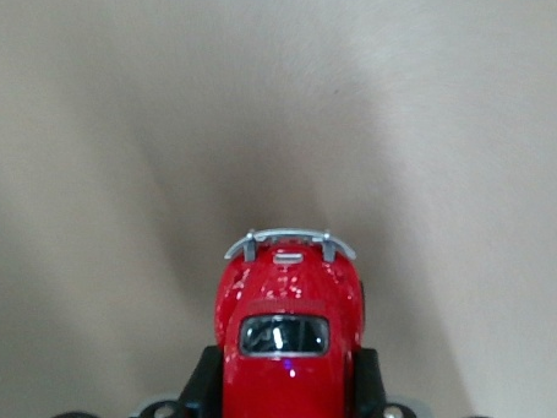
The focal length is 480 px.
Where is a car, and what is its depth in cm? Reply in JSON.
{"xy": [290, 303], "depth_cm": 13.7}
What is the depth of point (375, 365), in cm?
14.4
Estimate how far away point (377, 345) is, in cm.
22.7
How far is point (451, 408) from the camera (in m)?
0.234
